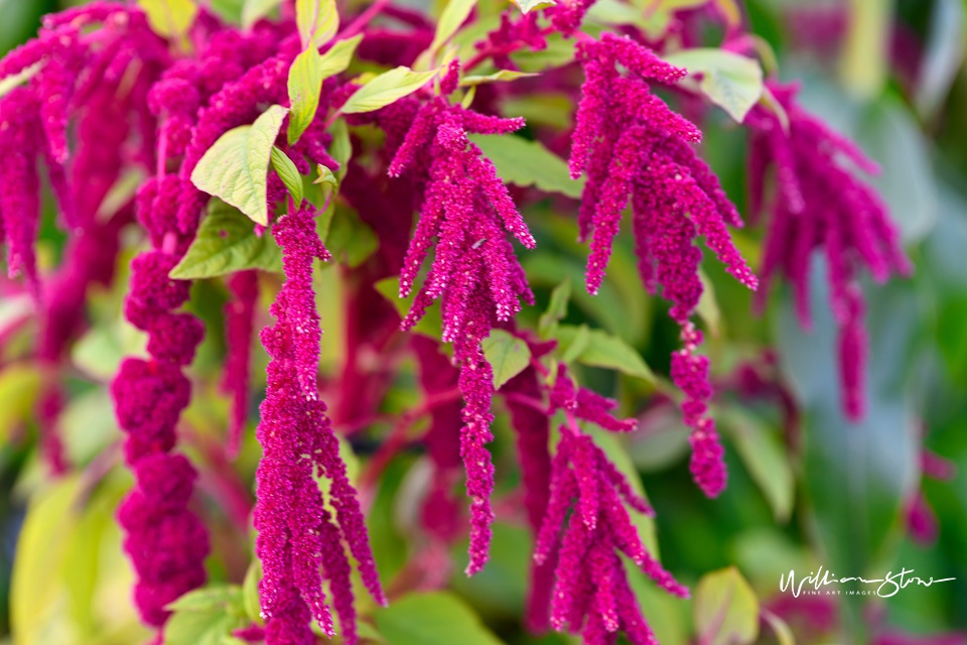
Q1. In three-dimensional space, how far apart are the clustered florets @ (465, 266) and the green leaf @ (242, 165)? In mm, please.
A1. 125mm

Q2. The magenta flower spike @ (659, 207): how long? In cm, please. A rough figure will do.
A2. 24cm

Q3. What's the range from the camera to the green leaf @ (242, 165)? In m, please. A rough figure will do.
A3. 0.71m

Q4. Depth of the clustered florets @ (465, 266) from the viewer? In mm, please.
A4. 690mm

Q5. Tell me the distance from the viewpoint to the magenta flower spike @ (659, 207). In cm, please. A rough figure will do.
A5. 72cm

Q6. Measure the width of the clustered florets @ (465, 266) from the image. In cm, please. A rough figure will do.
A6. 7cm

